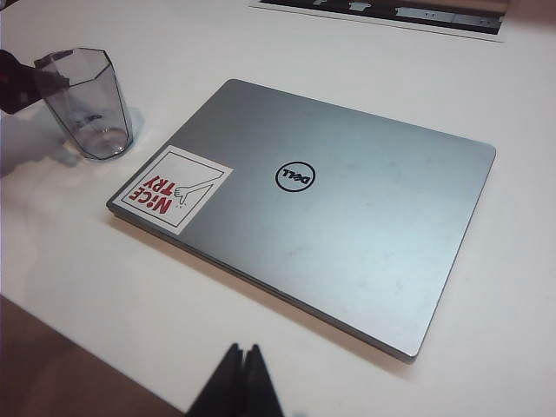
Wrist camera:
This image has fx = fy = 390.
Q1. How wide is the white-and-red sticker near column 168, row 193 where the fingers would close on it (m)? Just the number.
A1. 0.090

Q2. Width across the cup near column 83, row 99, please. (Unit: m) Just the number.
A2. 0.073

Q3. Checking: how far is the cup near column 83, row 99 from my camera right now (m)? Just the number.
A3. 0.407

